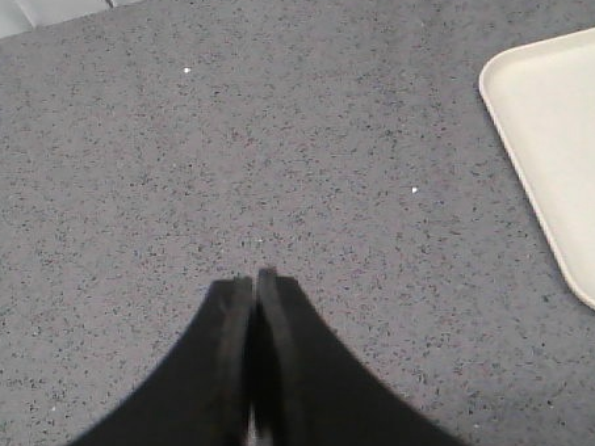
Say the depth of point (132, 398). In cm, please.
7.7 cm from the camera.
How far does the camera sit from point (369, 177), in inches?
Maybe 18.4 in.
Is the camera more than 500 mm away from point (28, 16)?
yep
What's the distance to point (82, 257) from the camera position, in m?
Somewhere near 0.478 m.
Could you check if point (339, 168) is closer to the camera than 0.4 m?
nope
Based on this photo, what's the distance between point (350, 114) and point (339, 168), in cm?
5.2 cm
